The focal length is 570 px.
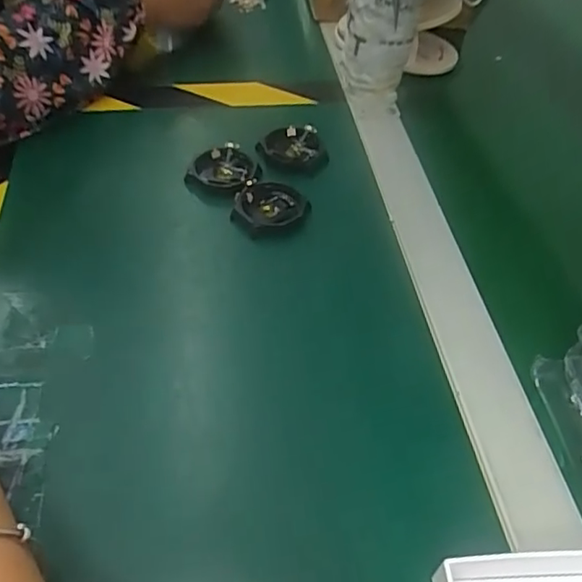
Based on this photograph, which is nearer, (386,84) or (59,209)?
(59,209)

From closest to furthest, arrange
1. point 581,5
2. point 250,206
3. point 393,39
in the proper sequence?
point 250,206 → point 393,39 → point 581,5

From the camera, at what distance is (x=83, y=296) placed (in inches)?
14.31

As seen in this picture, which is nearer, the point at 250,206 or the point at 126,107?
the point at 250,206

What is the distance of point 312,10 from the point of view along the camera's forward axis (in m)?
0.649

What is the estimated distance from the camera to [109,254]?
39.3 cm

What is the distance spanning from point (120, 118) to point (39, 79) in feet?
0.224

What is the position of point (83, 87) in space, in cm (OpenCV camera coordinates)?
(-17.4, -17.0, 48.4)

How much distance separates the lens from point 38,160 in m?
0.453

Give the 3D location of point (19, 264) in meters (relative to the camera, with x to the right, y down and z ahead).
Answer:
(-0.183, -0.018, 0.382)

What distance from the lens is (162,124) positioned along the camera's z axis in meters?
0.490

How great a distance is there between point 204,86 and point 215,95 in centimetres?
1.4

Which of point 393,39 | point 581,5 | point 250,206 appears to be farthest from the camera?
point 581,5

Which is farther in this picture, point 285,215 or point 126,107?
point 126,107

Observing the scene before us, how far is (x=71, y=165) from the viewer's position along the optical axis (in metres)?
0.458

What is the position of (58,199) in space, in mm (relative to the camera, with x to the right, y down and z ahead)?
(-177, -70, 434)

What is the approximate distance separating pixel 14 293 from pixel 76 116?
0.639 feet

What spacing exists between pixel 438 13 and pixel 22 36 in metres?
0.365

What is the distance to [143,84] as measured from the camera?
0.526 m

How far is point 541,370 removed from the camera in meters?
0.356

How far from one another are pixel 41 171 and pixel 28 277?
116 millimetres

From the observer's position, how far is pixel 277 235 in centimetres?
41.1

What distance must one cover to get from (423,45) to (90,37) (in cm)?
32.9
